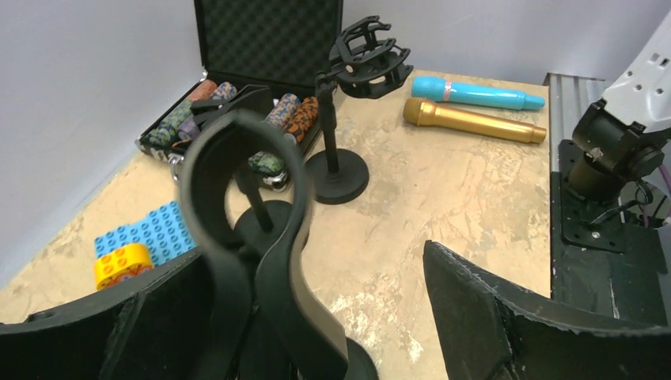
Input: Robot, how far are your fingertips from the stand at (336, 166)?
Output: The fingertips are 38.8 cm from the stand at (336, 166).
